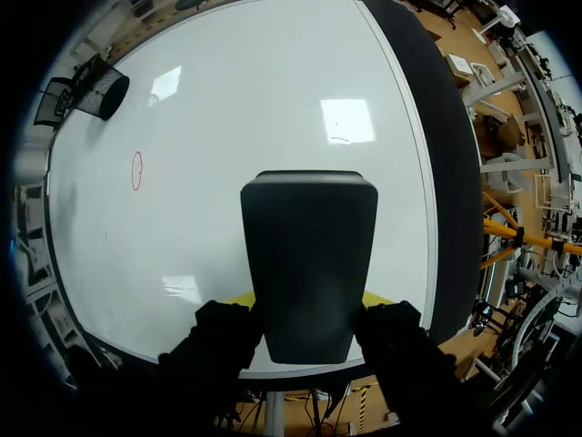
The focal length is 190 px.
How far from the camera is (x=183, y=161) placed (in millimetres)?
167

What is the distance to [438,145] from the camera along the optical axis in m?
0.182

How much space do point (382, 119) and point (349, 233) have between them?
0.548 feet

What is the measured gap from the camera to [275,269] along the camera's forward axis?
0.075 metres

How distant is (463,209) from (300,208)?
250 millimetres

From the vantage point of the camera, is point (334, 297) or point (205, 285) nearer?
point (334, 297)

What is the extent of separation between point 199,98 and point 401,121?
22.8 cm

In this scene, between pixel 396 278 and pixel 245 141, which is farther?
pixel 396 278

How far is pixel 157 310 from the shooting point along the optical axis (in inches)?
7.17

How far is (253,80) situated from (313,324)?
8.79 inches

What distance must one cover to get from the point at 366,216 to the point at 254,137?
14.7 cm

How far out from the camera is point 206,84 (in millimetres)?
158

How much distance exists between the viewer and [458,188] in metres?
0.189

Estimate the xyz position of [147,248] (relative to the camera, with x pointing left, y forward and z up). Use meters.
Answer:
(0.191, 0.173, -0.037)

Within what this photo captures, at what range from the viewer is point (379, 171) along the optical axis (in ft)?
0.590

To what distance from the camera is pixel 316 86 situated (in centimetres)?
16.7

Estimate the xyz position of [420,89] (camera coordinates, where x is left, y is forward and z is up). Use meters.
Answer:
(-0.151, 0.173, 0.168)

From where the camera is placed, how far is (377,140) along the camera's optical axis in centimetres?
17.6

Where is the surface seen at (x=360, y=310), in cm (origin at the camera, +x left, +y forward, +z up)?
(-2.8, 8.4, -4.5)

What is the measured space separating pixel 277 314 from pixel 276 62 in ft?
0.771
